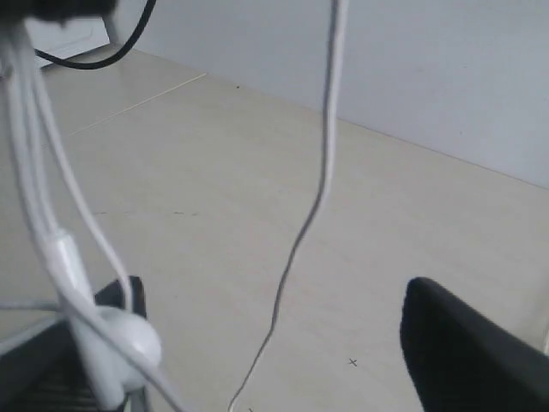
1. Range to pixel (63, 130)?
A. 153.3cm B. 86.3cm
B
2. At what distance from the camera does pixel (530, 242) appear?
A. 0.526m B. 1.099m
A
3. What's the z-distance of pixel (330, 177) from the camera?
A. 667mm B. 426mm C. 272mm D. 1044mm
A
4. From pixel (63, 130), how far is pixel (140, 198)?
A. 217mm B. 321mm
B
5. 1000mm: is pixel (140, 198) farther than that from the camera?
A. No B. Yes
A
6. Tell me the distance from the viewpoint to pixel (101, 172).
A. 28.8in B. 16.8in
A
